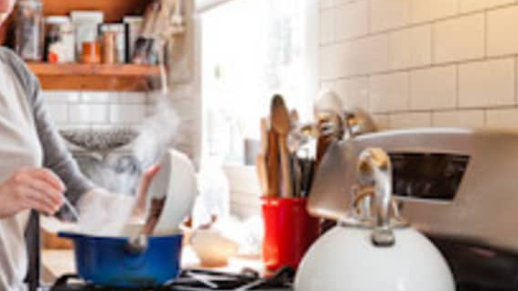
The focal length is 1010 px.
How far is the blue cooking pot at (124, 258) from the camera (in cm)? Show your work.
Opposite edges: (74, 261), (181, 261)
Actual span ≈ 17.5 cm
Span in pixels = 181 - 74 = 107 px
Depth = focal length · actual span / span in pixels = 1010 · 17.5 / 107 = 165.2 cm
